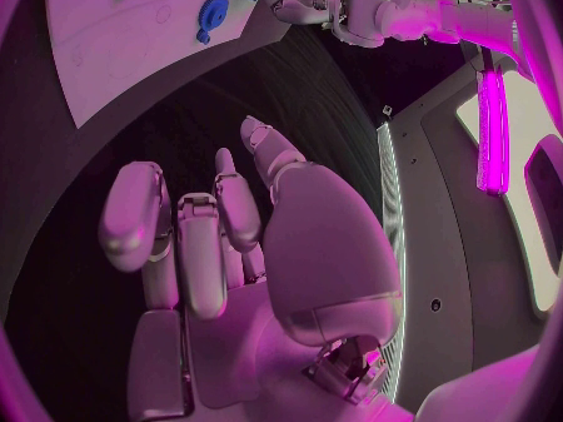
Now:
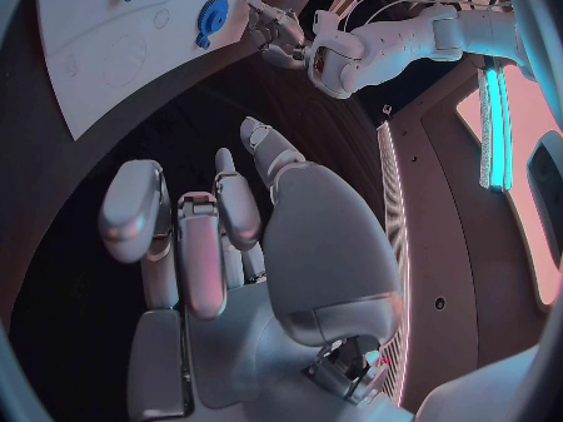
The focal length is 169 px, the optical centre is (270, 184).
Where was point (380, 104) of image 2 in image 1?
[381, 105]
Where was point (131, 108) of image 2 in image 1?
[133, 99]
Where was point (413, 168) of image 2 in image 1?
[412, 170]
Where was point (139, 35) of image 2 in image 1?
[142, 29]
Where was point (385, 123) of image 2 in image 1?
[385, 124]
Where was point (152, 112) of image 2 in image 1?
[152, 104]
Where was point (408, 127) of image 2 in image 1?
[408, 128]
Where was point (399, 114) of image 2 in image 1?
[399, 116]
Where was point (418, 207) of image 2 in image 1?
[416, 209]
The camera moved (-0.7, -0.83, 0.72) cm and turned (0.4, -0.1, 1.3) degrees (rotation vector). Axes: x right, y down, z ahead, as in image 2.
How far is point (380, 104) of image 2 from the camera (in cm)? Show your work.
Match in image 1: (381, 105)
Lens distortion: too large to triangulate
Depth ≈ 237.5 cm
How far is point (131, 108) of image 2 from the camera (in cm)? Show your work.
Match in image 1: (133, 99)
Lens distortion: too large to triangulate
Depth ≈ 21.5 cm
